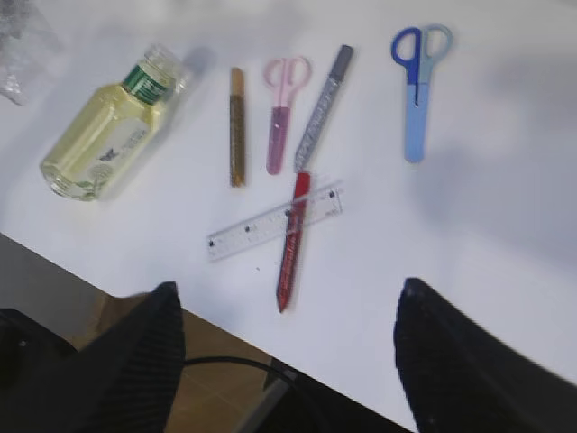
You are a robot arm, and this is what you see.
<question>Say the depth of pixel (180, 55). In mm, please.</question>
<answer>The depth is 536 mm.</answer>
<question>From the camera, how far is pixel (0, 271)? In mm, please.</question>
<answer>Pixel (0, 271) sits about 1194 mm away.</answer>
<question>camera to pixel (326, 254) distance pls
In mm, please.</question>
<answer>406 mm, roughly.</answer>
